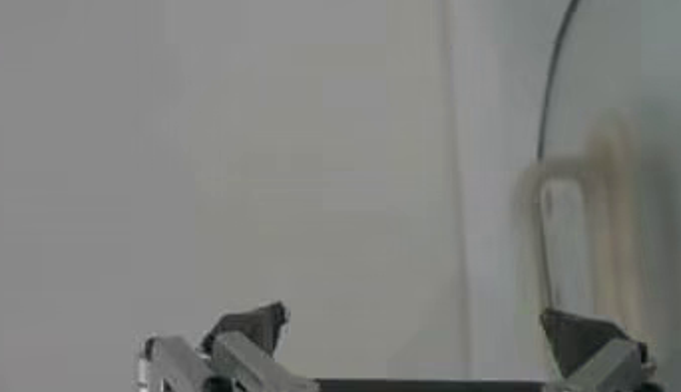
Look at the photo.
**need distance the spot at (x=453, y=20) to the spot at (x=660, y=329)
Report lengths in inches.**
I get 14.1 inches.

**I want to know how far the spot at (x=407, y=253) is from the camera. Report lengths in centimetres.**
Somewhere near 62.9 centimetres.

